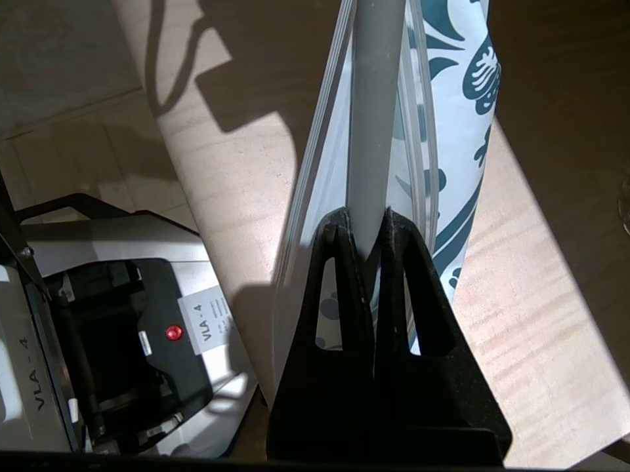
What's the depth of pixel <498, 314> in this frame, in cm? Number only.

26

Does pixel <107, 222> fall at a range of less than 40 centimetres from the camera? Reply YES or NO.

NO

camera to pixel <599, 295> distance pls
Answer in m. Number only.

0.27

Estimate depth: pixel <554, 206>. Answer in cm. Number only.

28

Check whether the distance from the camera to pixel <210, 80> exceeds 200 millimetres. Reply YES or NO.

YES

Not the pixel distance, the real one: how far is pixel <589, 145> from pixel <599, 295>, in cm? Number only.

10

